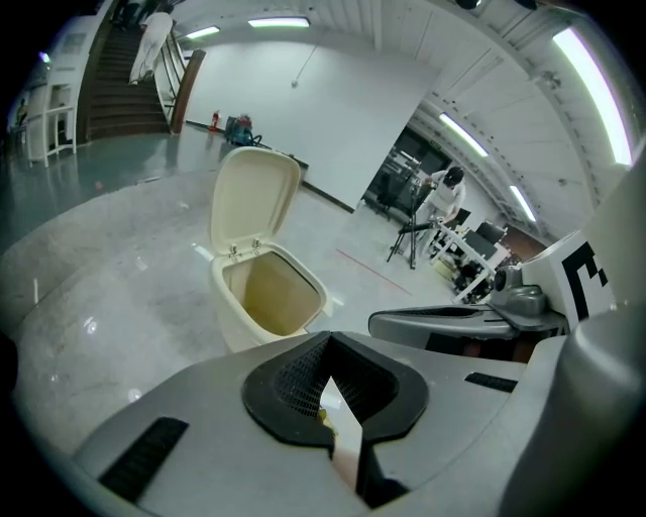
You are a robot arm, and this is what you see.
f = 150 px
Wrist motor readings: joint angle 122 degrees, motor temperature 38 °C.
Who's closer to the camera, the point at (351, 186) or the point at (204, 210)?
The point at (204, 210).

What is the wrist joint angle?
122 degrees.

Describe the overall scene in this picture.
This is a wide fisheye view of a large indoor workspace with white walls, a shiny grey floor and bright ceiling lights. A cream bin with its lid open stands near the middle, with grey and black robot parts in the foreground. A staircase is at the upper left, and a person is near a tripod and some equipment on the right.

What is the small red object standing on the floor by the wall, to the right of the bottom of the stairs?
It looks like a fire extinguisher.

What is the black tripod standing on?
The floor.

the depth at the lid at (252, 197)?
Roughly 0.9 ft.

